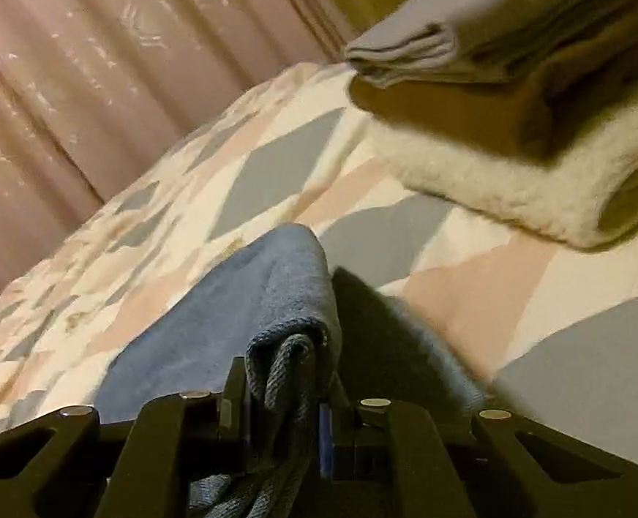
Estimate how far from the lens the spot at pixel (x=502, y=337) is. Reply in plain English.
259 millimeters, roughly.
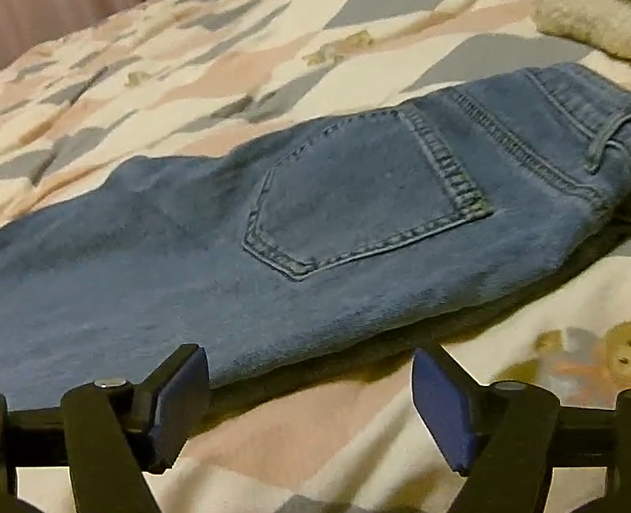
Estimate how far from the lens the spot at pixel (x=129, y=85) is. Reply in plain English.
822 millimeters, roughly.
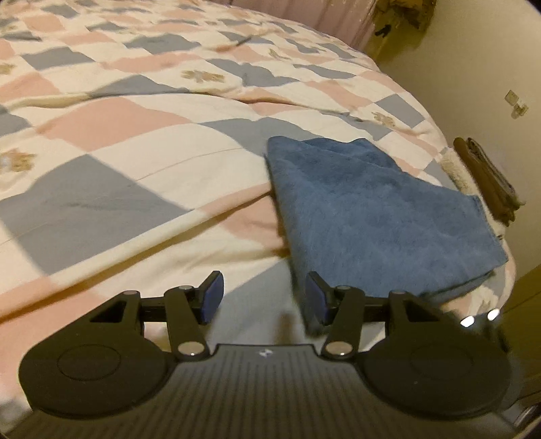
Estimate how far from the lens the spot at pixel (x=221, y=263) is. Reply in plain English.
213 millimeters, roughly.
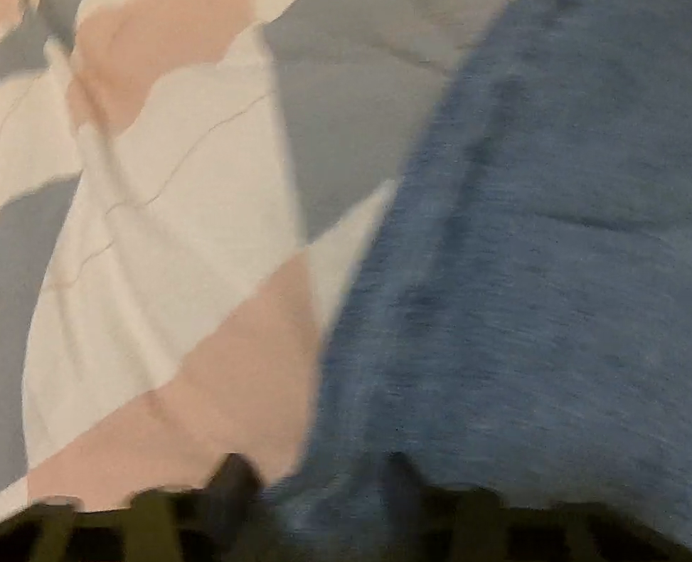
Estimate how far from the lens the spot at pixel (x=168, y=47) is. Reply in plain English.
248 millimeters, roughly.
